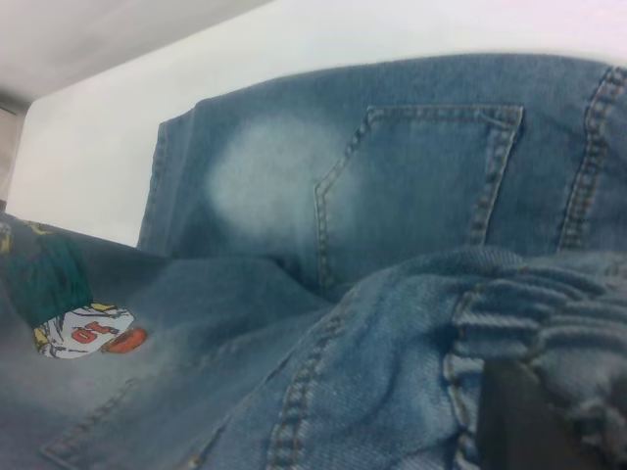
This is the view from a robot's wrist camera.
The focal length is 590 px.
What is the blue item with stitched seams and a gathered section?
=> It is a piece of denim clothing.
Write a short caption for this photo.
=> A rumpled denim garment with a colourful cartoon-style print lies on a white surface.
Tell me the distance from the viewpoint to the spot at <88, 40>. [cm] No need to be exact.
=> The depth at the spot at <88, 40> is 78 centimeters.
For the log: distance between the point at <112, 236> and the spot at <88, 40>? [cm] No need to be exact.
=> The distance of the point at <112, 236> from the spot at <88, 40> is about 30 centimeters.
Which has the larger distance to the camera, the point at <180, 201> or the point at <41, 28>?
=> When the point at <180, 201> and the point at <41, 28> are compared by camera distance, the farther is the point at <41, 28>.
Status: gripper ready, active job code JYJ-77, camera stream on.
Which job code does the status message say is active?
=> The active job code is JYJ-77.
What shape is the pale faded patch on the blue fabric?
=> Roughly round
